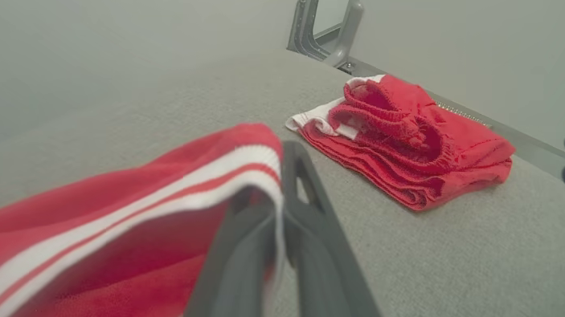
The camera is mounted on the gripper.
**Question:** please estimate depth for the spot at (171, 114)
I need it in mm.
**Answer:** 365 millimetres

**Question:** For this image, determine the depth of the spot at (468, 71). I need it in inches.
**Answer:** 36.7 inches

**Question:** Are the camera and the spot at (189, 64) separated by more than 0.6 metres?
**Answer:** yes

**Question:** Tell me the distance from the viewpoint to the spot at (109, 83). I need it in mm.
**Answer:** 704 millimetres

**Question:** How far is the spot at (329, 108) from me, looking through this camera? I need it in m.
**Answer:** 0.396 metres

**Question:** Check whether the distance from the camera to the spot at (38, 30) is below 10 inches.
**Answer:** no

